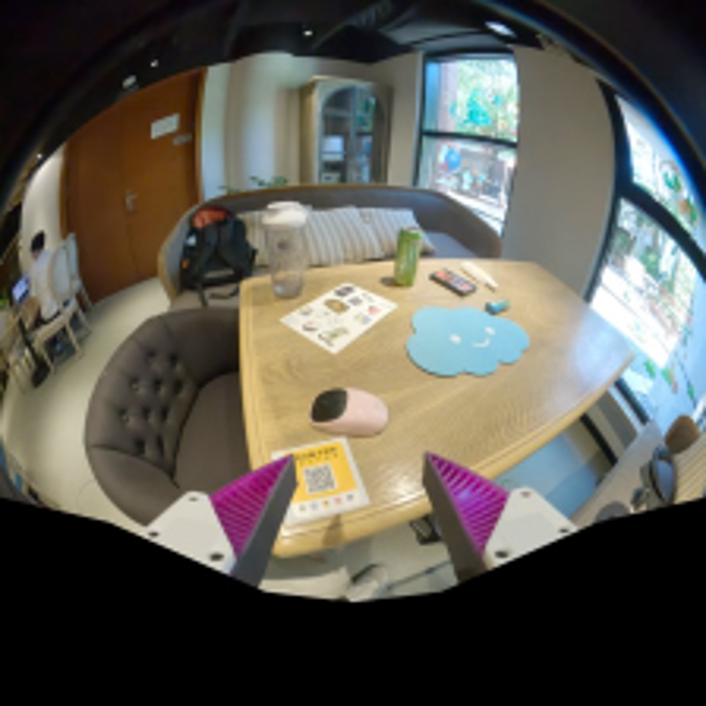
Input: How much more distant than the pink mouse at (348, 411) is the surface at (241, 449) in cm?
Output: 26.2 cm
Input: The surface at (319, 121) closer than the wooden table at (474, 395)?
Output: no
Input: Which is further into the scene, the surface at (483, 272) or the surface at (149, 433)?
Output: the surface at (483, 272)
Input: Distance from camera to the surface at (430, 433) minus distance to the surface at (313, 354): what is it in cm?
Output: -11.2 cm
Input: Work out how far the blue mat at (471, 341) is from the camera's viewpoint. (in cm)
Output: 51.9 cm
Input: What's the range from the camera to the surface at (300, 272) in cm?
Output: 59.0 cm
